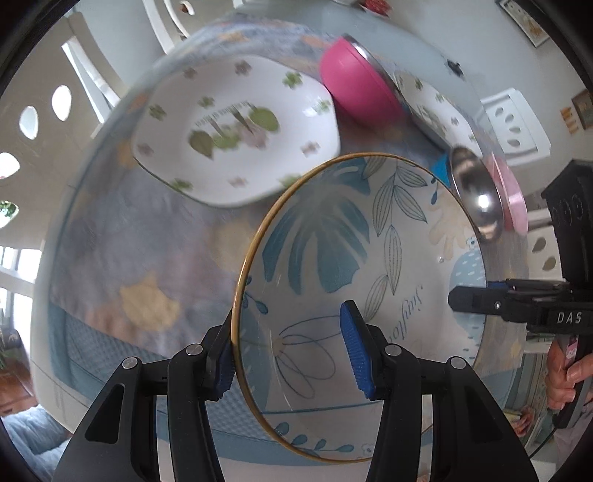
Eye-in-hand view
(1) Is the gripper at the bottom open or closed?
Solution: The gripper is open, with its two fingers apart.
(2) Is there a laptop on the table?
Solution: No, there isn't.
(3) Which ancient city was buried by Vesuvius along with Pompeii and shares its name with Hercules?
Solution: Herculaneum
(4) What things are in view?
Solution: There are patterned plates, pink and metal bowls, a table with a printed cloth, white chairs, black gripper parts and a person's hand.
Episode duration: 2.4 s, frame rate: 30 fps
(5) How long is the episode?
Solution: 2.4 s
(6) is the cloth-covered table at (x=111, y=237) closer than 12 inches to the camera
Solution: Yep
